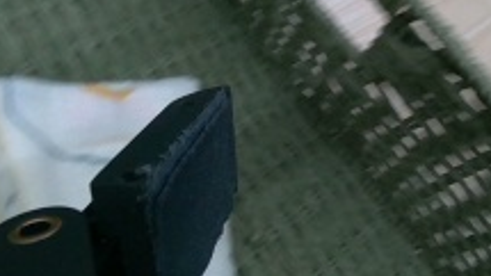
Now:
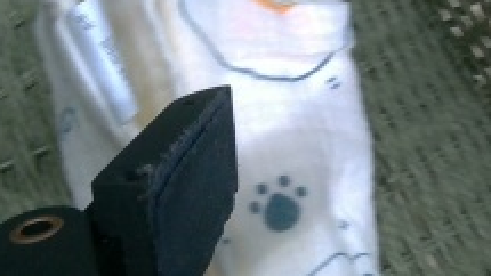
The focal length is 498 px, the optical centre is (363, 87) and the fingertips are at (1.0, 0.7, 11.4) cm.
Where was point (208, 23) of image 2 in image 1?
[41, 119]
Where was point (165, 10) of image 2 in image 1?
out of view
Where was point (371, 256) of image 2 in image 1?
out of view
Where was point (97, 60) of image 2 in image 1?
out of view
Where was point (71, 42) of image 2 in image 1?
out of view
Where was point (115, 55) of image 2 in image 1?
out of view
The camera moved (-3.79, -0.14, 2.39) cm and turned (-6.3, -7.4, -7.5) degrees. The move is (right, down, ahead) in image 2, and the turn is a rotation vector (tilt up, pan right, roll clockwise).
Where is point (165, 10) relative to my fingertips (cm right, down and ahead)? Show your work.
Match in image 1: out of view, so can't triangulate
Depth by eye ≈ 14.2 cm
Right of the camera = (x - centre x) * depth / focal length = (165 - 363) * 14.2 / 498 = -5.6 cm
Down from the camera = (y - centre y) * depth / focal length = (10 - 87) * 14.2 / 498 = -2.2 cm
Offset = (right, down, depth) - fingertips = (-5.6, -2.2, 14.2) - (1.0, 0.7, 11.4) = (-6.6, -2.9, 2.8) cm
Would closing now pinch that exact spot? no
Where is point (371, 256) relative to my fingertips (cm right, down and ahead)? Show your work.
Match in image 1: out of view, so can't triangulate
Depth by eye ≈ 17.1 cm
Right of the camera = (x - centre x) * depth / focal length = (371 - 363) * 17.1 / 498 = 0.3 cm
Down from the camera = (y - centre y) * depth / focal length = (256 - 87) * 17.1 / 498 = 5.8 cm
Offset = (right, down, depth) - fingertips = (0.3, 5.8, 17.1) - (1.0, 0.7, 11.4) = (-0.7, 5.1, 5.7) cm
Would closing now pinch that exact spot? no
